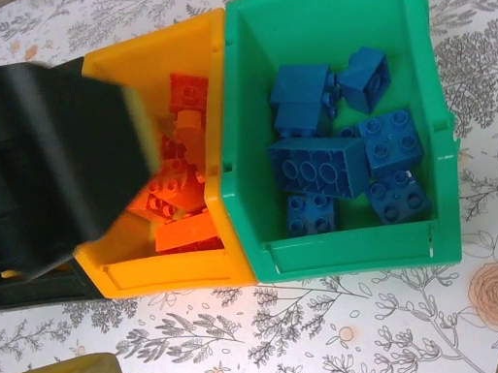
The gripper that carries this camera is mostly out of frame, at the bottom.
> how much left or right till im lined up with the orange-yellow bin at pixel (167, 268)
[mm] A rough figure will do.
90 to the left
> Is the green bin at pixel (350, 248) on the gripper's right or left side?
right
> camera to the orange-yellow bin at pixel (167, 268) distance pls
[mm] A rough figure will do. Digits only.
248
